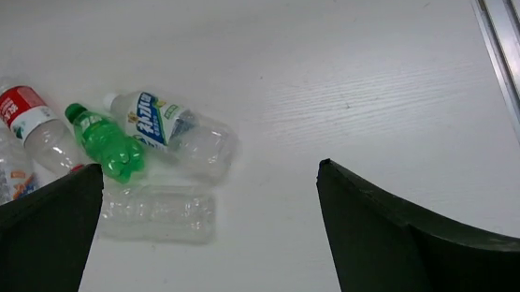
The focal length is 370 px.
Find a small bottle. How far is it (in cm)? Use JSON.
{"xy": [120, 153], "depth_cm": 48.8}
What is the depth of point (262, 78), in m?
0.523
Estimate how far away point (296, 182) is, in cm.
47.9
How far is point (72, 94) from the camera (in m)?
0.598
